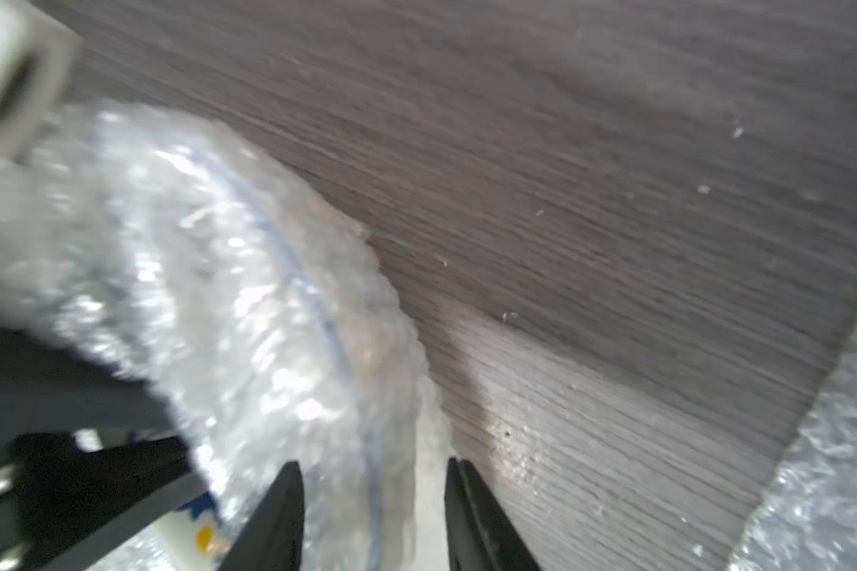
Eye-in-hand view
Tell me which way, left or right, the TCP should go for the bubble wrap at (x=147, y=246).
left
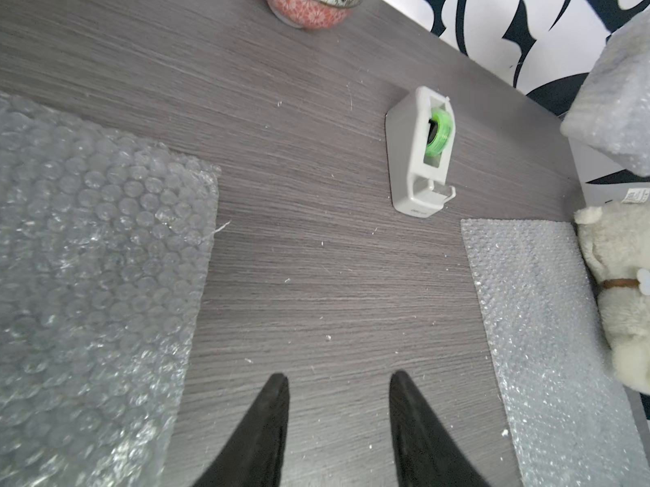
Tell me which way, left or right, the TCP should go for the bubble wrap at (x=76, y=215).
left
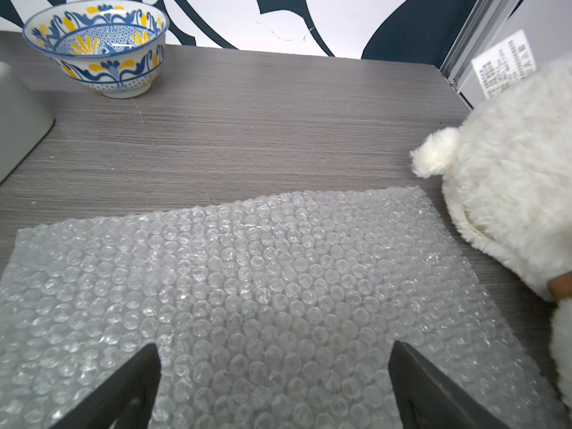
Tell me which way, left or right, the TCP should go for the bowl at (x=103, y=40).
left
